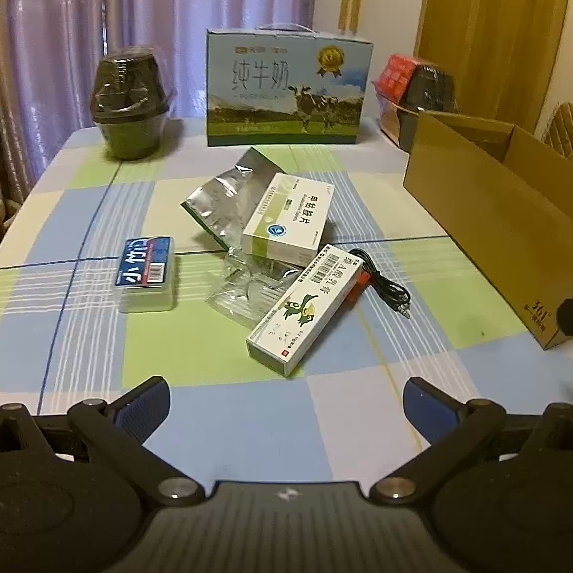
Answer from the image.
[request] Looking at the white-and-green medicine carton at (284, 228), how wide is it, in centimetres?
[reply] 7.1cm
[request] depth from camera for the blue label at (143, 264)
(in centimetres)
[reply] 33.1cm
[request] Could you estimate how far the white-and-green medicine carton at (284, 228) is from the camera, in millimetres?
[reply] 348mm
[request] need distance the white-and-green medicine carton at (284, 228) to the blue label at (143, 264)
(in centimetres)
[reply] 13.7cm
